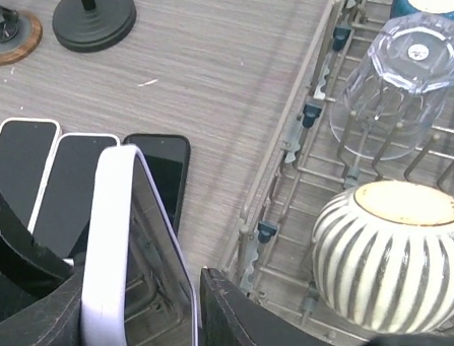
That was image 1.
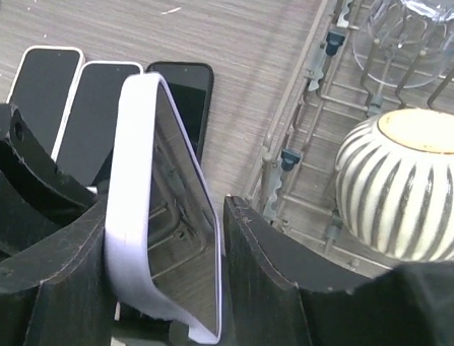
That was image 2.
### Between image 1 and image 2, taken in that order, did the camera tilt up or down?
down

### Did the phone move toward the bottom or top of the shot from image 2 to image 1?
bottom

